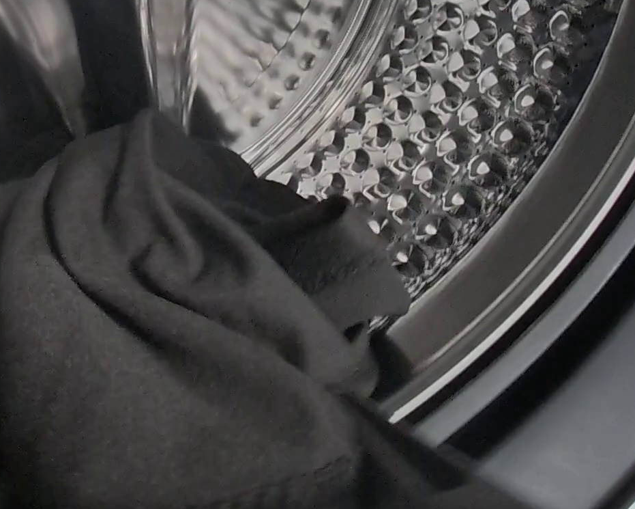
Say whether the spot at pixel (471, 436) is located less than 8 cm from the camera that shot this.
no
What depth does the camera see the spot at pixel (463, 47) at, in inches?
I'd estimate 9.3 in.
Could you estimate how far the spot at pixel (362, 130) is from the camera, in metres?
The camera is 0.277 m from the spot at pixel (362, 130).
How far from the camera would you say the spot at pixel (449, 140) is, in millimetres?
I'd say 248 mm.
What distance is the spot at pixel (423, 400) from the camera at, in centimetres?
The spot at pixel (423, 400) sits about 12.0 cm away.
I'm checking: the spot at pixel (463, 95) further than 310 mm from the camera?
no
